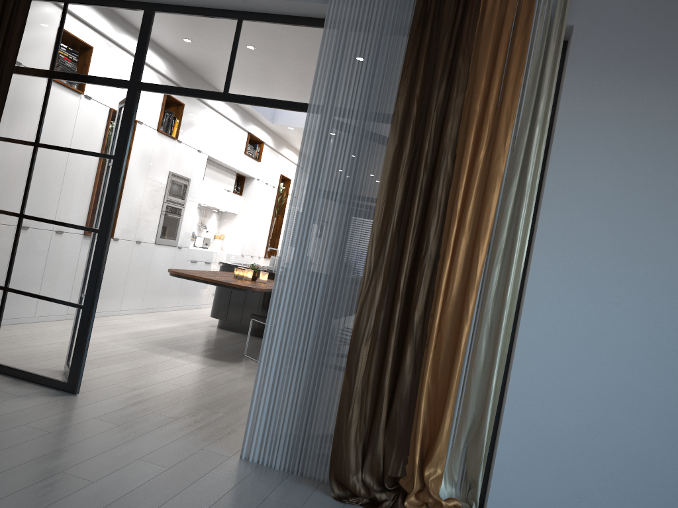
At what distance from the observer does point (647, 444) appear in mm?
2931

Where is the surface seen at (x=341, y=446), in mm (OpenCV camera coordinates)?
(15, 1071, 3025)

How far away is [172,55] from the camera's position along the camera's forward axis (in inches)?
156

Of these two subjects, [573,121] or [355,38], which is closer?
[573,121]

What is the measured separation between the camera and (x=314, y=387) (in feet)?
10.9

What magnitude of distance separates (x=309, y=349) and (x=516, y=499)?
52.6 inches

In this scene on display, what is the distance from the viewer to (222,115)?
9.14m

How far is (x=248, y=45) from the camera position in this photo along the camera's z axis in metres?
3.83

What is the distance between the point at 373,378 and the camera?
312 centimetres

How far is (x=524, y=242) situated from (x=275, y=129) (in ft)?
27.4

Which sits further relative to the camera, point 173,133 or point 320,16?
point 173,133

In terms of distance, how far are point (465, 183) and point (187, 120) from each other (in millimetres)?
5871

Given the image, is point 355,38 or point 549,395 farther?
point 355,38

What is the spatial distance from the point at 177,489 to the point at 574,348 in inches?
82.7

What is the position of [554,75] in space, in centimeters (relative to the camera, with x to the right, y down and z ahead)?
(115, -87, 312)

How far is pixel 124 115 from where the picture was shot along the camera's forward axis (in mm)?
3992

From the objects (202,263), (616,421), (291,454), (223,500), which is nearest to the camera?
(223,500)

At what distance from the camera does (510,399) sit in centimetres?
309

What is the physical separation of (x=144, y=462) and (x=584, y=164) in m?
2.78

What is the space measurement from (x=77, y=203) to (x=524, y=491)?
3.32 m

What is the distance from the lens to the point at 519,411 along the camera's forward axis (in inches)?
121

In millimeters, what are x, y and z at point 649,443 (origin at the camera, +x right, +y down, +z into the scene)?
(1549, 1024, 2930)

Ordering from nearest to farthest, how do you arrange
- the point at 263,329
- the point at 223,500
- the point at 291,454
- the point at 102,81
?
the point at 223,500 < the point at 291,454 < the point at 102,81 < the point at 263,329
